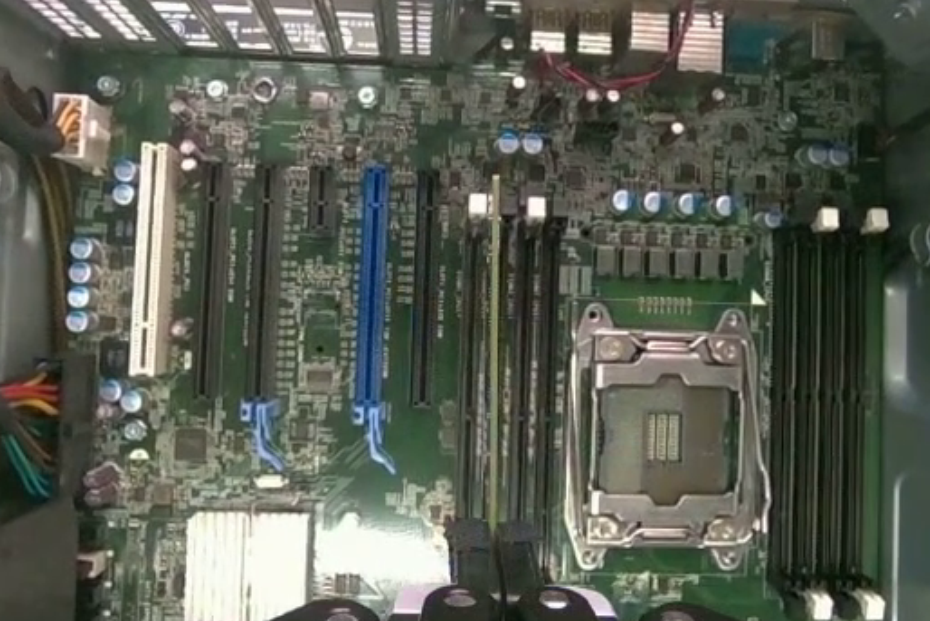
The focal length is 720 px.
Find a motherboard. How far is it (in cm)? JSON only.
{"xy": [388, 303], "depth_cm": 27.9}
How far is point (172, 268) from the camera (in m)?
0.274
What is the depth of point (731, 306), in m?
0.287
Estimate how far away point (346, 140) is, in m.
0.282
